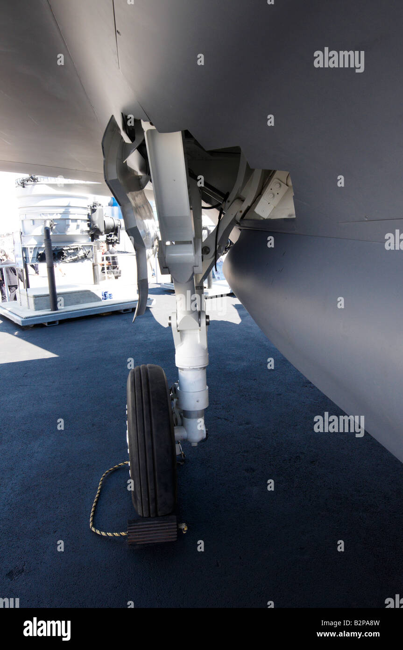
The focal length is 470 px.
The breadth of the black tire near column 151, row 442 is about 0.2 m.
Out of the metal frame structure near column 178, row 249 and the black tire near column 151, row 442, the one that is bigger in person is the metal frame structure.
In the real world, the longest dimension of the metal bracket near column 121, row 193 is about 0.7 m.
